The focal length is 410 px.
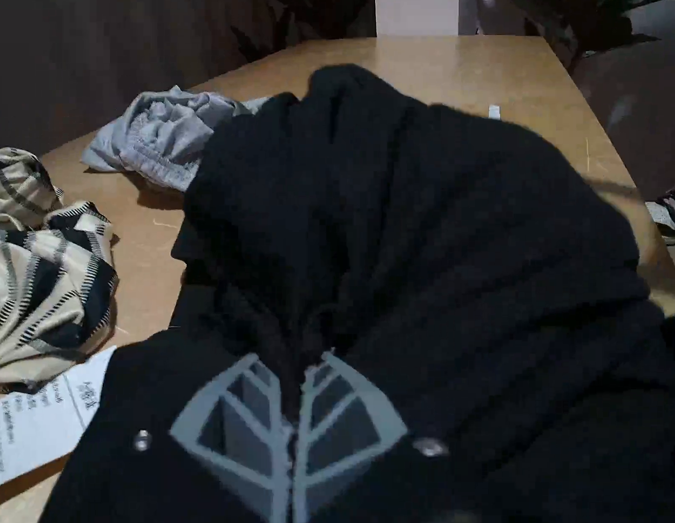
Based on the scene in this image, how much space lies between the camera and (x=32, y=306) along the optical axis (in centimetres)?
18.0

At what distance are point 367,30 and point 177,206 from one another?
1.327 m

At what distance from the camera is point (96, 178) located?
0.363 meters

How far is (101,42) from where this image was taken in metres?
0.970

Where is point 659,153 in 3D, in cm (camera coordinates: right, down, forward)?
(120.8, -39.2, 142.5)

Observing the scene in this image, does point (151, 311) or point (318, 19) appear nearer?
point (151, 311)

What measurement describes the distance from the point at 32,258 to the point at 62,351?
0.060m

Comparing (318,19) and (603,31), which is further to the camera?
(318,19)

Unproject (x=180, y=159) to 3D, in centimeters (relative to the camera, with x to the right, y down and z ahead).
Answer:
(-11.3, -7.4, 28.5)

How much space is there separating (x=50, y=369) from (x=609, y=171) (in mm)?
384

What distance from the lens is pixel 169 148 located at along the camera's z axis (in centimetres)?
27.9

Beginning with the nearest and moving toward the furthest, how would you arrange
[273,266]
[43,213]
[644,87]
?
[273,266] → [43,213] → [644,87]

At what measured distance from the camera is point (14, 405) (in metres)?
0.151

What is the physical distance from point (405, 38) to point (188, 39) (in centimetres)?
74.0

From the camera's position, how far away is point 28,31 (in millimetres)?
803

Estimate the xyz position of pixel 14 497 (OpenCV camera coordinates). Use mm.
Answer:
(-114, 86, 122)

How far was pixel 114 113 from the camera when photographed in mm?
1070

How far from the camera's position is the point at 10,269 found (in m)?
0.189

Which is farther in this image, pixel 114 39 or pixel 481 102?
pixel 114 39

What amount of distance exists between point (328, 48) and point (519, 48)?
41.0cm

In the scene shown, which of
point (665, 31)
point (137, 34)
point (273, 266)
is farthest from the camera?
point (665, 31)

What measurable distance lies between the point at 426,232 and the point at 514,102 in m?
0.420

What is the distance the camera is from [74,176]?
37.2 centimetres
